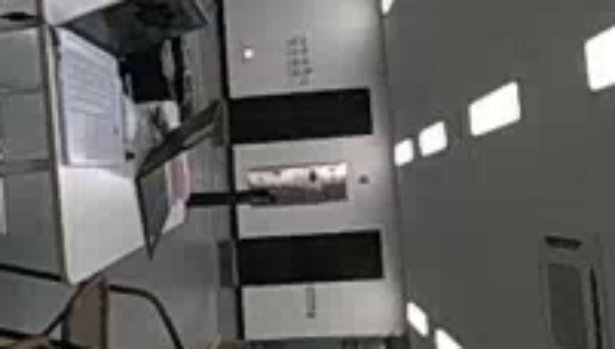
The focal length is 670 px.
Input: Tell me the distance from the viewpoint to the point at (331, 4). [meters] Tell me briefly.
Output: From where the picture was taken, the point at (331, 4) is about 7.564 meters away.
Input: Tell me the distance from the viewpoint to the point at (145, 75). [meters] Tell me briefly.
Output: From where the picture was taken, the point at (145, 75) is about 1.571 meters away.
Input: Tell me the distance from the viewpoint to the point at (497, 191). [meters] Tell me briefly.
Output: From where the picture was taken, the point at (497, 191) is about 5.134 meters away.
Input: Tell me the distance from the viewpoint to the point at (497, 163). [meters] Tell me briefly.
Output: From where the picture was taken, the point at (497, 163) is about 5.093 meters away.
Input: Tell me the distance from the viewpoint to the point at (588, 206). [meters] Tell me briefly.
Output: From where the picture was taken, the point at (588, 206) is about 3.789 meters away.
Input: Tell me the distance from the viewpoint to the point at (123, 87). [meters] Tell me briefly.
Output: From where the picture was taken, the point at (123, 87) is about 1.515 meters away.
